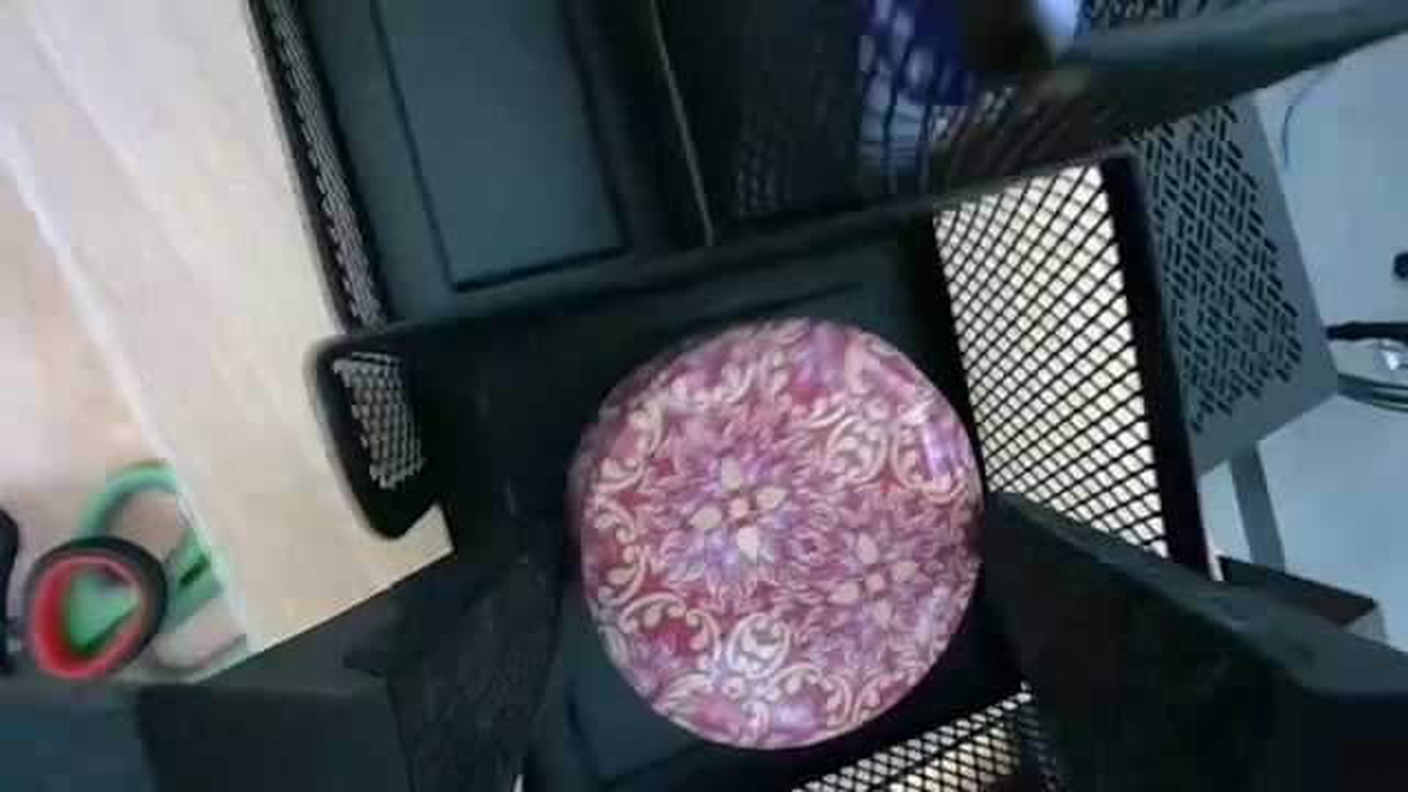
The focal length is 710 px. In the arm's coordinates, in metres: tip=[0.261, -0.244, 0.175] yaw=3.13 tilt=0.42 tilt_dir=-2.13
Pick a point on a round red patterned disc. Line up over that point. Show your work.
Round red patterned disc: at (771, 529)
Going straight down, the gripper lands at: (778, 521)
Error right in the image ≈ -0.005 m
Error up in the image ≈ 0.001 m
Image right, in the arm's axes = (cos(yaw), sin(yaw)) = (cos(3.13), sin(3.13)) = (-1.000, 0.012)
Image up, in the arm's axes = (-sin(yaw), cos(yaw)) = (-0.012, -1.000)
Move = error right × image right + error up × image up = -0.005 × (-1.000, 0.012) + 0.001 × (-0.012, -1.000) = (0.005, -0.001) m
Target = tip + move = (0.261, -0.244) + (0.005, -0.001) = (0.266, -0.245) m
Length of the move = √(0.005² + (-0.001)²) = 0.005 m
Lined up to begin with (within 0.02 m)? 0.005 < 0.02, so yes
